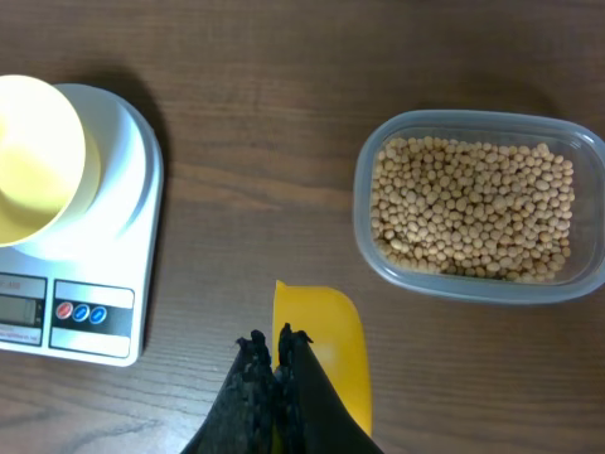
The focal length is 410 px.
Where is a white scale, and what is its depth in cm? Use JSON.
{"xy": [56, 289], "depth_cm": 32.5}
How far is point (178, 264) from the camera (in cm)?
34.0
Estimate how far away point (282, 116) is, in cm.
35.0
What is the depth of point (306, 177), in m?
0.34
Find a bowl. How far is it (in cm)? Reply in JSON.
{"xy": [501, 128], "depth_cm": 26.6}
